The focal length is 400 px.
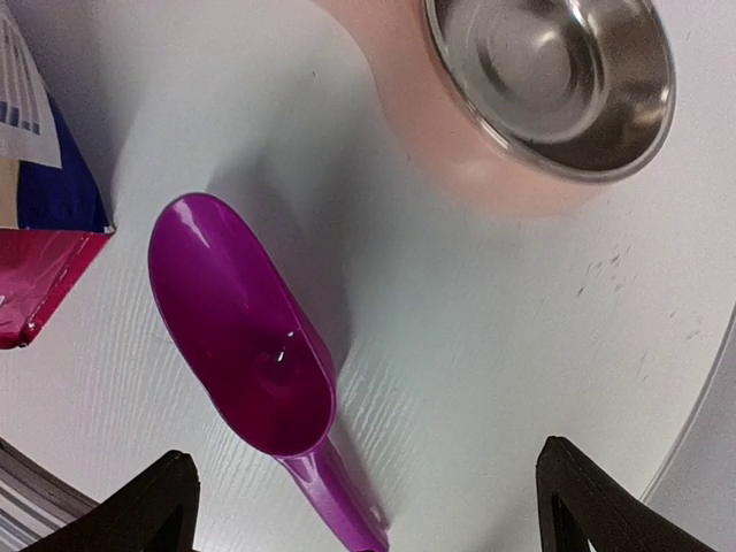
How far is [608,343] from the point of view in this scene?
215 millimetres

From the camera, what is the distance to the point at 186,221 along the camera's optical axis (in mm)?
145

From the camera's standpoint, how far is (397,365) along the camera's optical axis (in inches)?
8.13

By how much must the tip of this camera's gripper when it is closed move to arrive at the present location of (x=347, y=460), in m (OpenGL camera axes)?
(-0.006, -0.054, -0.119)

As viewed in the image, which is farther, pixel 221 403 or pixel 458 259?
pixel 458 259

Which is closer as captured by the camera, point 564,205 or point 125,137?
point 125,137

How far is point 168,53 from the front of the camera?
6.94 inches

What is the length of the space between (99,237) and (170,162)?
0.056m

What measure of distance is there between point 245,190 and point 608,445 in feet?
0.948

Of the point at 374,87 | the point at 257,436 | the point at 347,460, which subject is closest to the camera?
the point at 257,436

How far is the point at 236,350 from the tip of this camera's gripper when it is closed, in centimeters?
9.8

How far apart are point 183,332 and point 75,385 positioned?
11.6 cm

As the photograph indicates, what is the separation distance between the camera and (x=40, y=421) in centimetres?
19.7

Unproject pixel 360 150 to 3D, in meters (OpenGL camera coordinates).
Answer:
(0.000, 0.063, -0.191)

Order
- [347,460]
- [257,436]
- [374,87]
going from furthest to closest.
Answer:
[347,460] → [374,87] → [257,436]

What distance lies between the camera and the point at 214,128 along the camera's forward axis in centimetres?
18.4

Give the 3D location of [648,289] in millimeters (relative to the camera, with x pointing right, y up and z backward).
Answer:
(189, -8, -213)

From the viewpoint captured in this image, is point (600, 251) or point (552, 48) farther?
point (600, 251)

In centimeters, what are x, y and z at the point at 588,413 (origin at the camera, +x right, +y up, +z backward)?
(15.0, -9.0, -22.1)

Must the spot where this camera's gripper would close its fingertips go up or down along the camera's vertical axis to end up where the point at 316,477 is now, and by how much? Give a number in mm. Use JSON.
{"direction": "down", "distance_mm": 49}

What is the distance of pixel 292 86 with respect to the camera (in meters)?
0.184

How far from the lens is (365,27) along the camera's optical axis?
0.177 meters

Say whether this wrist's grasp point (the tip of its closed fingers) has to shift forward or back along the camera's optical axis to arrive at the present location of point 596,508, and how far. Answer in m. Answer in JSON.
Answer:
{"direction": "back", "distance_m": 0.029}

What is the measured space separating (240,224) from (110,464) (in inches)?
7.52

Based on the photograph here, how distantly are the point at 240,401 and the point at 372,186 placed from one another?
12.1 cm

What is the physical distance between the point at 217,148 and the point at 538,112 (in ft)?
0.532

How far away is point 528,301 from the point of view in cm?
20.7
